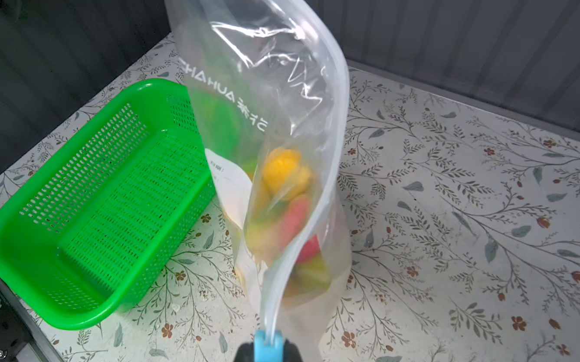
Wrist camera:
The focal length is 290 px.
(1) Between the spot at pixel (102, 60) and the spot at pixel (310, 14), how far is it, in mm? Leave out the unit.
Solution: 802
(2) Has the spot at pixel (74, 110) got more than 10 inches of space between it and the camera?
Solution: yes
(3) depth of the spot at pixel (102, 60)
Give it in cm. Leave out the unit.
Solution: 71.7
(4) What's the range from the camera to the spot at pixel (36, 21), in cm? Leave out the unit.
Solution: 58.0
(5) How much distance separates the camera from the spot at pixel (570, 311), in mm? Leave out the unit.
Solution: 381
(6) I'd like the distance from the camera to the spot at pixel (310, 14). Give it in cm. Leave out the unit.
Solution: 11.7
